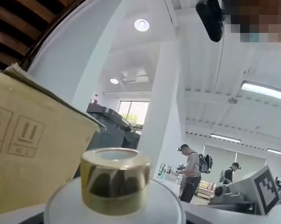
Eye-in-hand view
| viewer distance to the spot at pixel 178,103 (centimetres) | 329 |
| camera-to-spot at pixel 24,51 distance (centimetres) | 113 |
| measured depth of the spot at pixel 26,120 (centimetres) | 14 |
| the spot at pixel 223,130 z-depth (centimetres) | 436 |
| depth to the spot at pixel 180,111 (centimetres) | 374 |
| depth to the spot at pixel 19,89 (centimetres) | 13 |
